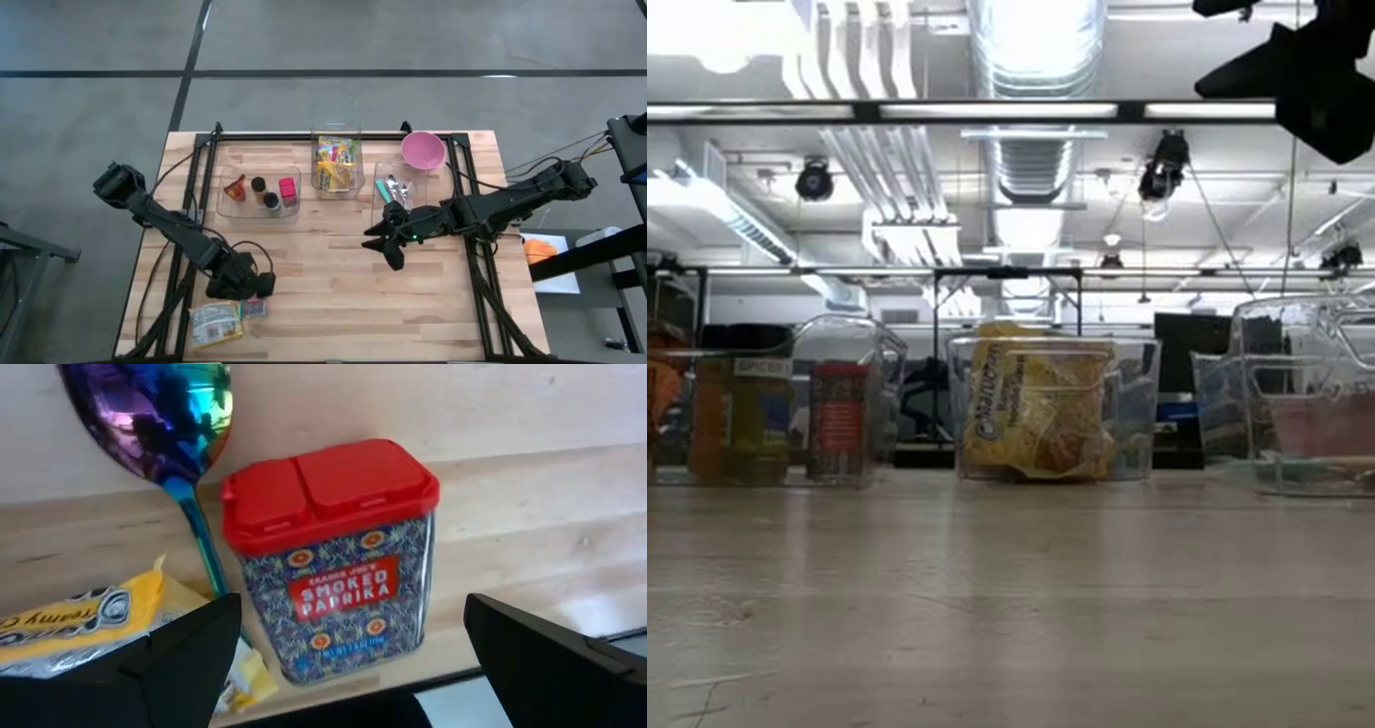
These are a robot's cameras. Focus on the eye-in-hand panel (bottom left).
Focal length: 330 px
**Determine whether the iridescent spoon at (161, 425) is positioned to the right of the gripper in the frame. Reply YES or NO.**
NO.

